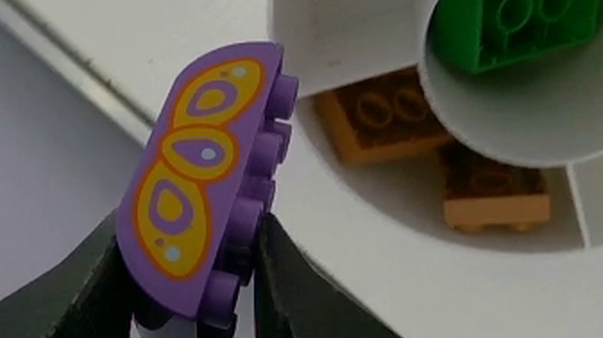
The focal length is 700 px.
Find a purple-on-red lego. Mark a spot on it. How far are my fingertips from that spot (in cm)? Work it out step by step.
Where the fingertips would meet: at (195, 223), depth: about 14.9 cm
Purple-on-red lego: at (199, 197), depth: about 13.0 cm
Ahead = object depth - fingertip depth = 13.0 - 14.9 = -1.9 cm
Right of the fingertips: about 0.2 cm
Down from the fingertips: about -0.7 cm
Total distance = sqrt(ahead^2 + right^2 + down^2) = sqrt((-1.9)^2 + 0.2^2 + (-0.7)^2) = 2.0 cm
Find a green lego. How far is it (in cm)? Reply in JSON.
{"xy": [525, 0], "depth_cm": 20.9}
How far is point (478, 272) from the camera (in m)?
0.332
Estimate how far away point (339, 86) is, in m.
0.232
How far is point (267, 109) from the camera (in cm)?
14.5
